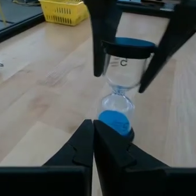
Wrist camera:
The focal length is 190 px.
| gripper-frame in-plane fingertip move to the hourglass located at <120, 86> | Right by 1.2 inches and up by 0.2 inches |
| forward gap from the gripper tips along the approach axis to the hourglass located at <120, 86> | 2.3 inches |
